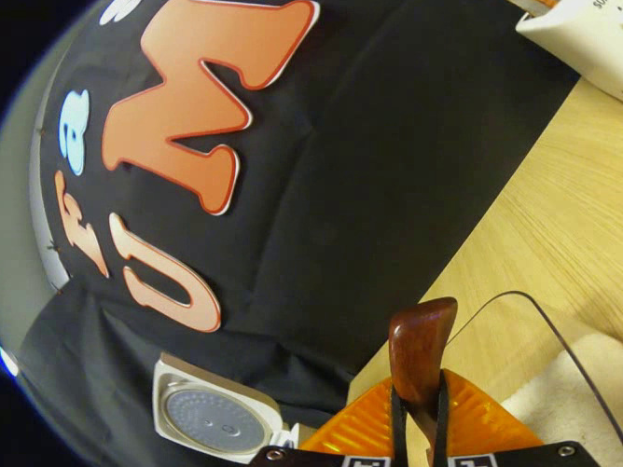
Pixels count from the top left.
the brown wooden spoon near column 419, row 350 z distance from camera (cm): 9.8
estimated depth of the spot at pixel column 209, row 73 (cm): 36.2
deeper object, the spot at pixel column 557, row 204 vs the spot at pixel column 223, row 53: spot at pixel column 223, row 53
the spot at pixel column 570, row 267 distance from lens (cm): 19.6
